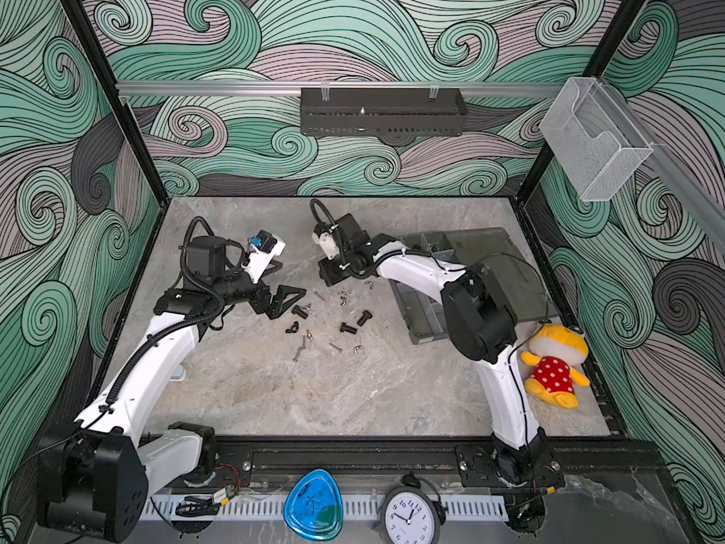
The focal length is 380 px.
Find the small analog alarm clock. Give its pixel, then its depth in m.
(414, 513), 0.680 m
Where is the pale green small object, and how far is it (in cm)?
(178, 375), 84.2 cm
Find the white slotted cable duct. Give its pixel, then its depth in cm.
(365, 508), 71.0 cm
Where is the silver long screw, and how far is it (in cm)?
(304, 337), 92.9 cm
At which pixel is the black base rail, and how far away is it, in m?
(585, 464), 0.768 m
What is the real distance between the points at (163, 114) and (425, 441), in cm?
104.2
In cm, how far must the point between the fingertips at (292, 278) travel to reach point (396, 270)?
22.1
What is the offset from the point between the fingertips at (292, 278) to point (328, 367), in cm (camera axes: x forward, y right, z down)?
10.4, 7.5, 22.2
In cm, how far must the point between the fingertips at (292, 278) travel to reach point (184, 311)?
26.4
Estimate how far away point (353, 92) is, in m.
0.958
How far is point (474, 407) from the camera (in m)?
0.827
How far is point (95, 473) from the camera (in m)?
0.388
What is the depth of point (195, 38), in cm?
88.0
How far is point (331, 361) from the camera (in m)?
0.894
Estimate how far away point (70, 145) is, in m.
0.834
